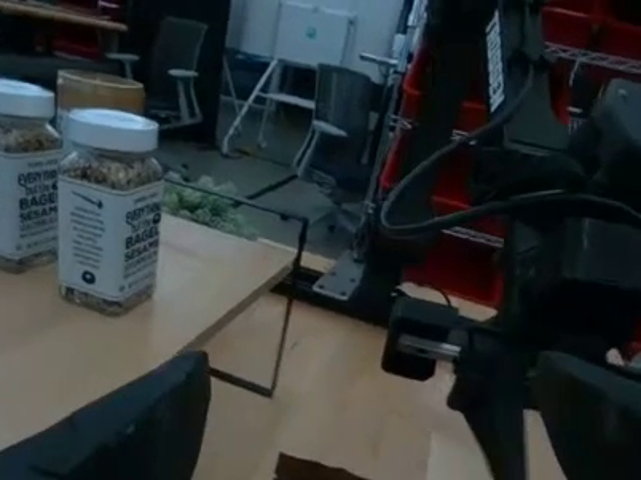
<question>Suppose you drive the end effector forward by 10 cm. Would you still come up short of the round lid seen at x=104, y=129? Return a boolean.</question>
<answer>True</answer>
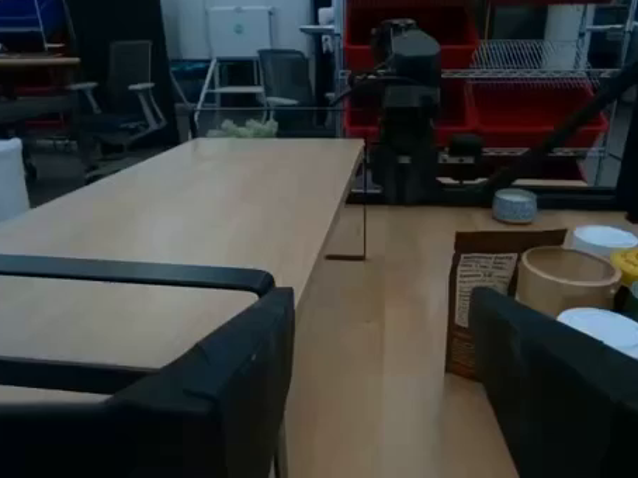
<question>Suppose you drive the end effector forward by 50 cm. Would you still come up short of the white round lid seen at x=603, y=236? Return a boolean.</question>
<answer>False</answer>
